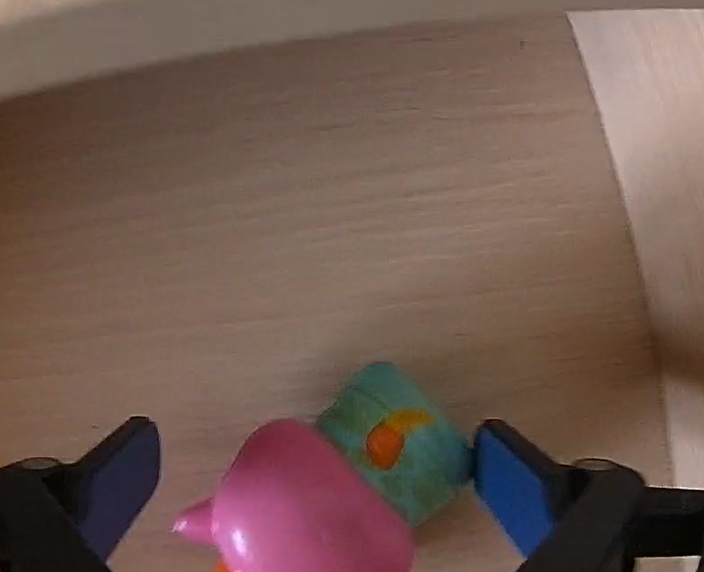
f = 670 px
Tell me how far into the scene the surface at (554, 553) sits, measured from the camera. Answer in cm. Answer in JSON.
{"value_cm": 7.1}

Could you estimate how far the surface at (356, 566) is from the camera in cm? Answer in JSON.
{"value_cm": 12.4}

how far away is the surface at (327, 2) from the camera in this shot
Answer in cm. Answer in JSON.
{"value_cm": 9.7}

the surface at (584, 486) further than 4.2 centimeters from cam
Answer in JSON.
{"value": true}

Estimate the distance that separates the surface at (554, 553) and the surface at (356, 566). Answer in cm. Answer in JSON.
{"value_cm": 6.3}

Between the surface at (584, 486) and the surface at (327, 2), what's the distance in cm? Answer in JSON.
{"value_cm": 8.5}

